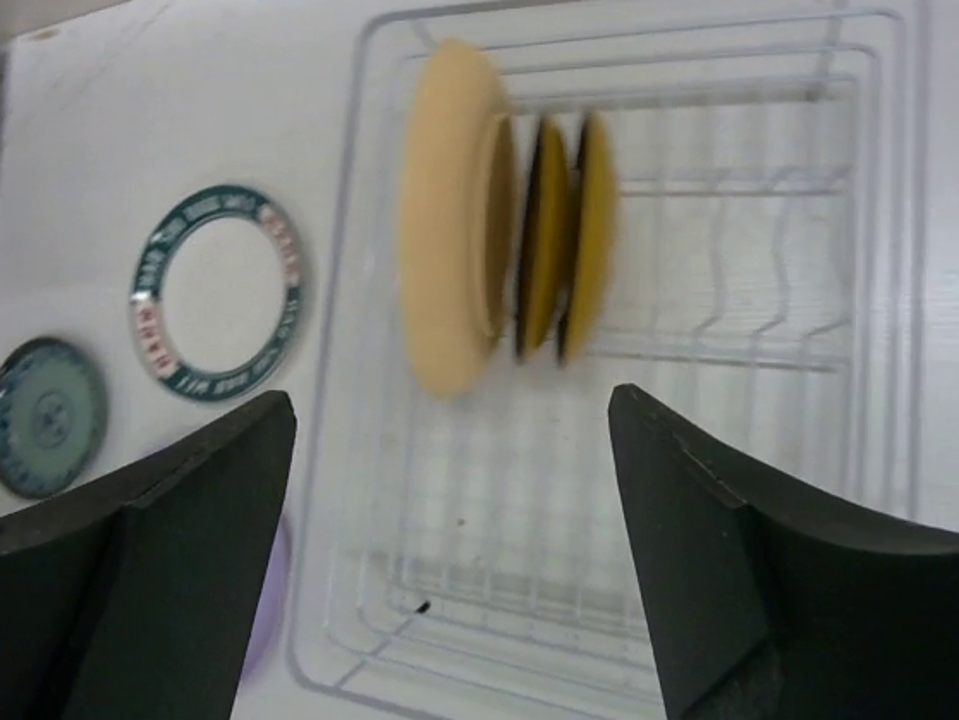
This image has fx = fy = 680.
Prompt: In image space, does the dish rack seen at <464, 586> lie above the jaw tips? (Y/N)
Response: N

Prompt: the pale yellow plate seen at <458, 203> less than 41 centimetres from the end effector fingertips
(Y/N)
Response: Y

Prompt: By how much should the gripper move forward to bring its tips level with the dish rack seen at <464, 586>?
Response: 0.073 metres

